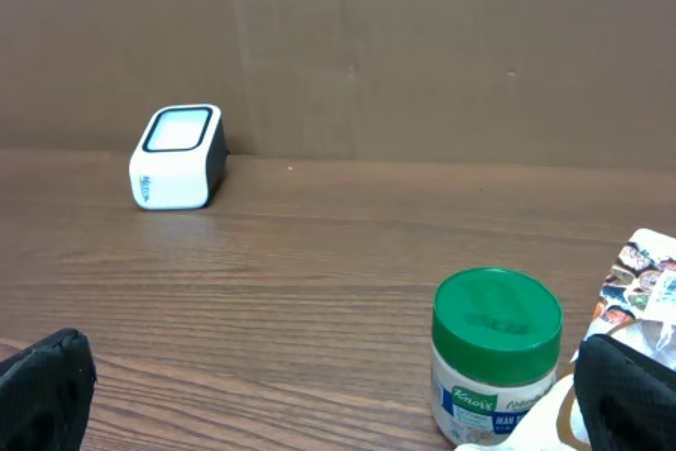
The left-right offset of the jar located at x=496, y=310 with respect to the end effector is eight centimetres to the right.
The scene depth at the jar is twenty-five centimetres.
